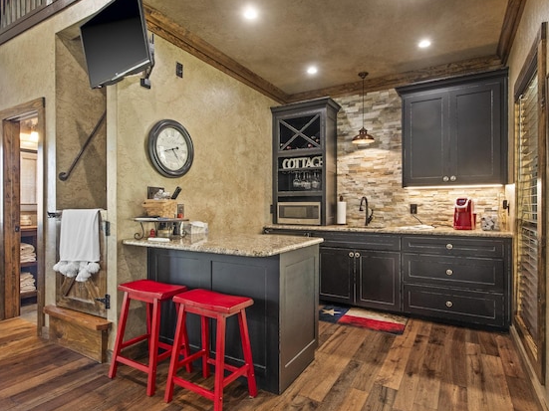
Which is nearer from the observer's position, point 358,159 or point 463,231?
point 463,231

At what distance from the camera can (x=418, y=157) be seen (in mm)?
3827

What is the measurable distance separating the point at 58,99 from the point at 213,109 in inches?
57.0

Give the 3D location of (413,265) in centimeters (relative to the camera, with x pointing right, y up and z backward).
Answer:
(148, -63, -354)

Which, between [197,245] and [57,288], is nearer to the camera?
[197,245]

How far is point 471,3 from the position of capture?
9.12 feet

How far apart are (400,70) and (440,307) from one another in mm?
2807

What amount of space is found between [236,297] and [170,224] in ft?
3.65

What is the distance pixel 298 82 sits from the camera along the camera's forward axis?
454 centimetres

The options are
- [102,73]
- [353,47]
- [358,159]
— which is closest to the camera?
[102,73]

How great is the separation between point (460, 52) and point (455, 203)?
1670 mm

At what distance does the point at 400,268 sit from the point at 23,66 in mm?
4377

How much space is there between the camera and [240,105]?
4.09m

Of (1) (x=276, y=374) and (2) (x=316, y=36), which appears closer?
(1) (x=276, y=374)

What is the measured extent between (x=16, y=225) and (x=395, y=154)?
178 inches

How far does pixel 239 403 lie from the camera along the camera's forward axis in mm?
2038

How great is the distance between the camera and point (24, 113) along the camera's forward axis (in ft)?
10.6

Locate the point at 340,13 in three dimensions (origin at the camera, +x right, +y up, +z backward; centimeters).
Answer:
(58, 170, -292)

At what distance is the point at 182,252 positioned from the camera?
2.56m

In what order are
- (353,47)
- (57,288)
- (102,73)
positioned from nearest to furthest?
(102,73) → (57,288) → (353,47)

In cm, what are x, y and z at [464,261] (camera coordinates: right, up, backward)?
(188, -55, -330)

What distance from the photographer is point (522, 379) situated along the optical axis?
7.67 ft

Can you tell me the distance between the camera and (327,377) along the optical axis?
7.73 feet
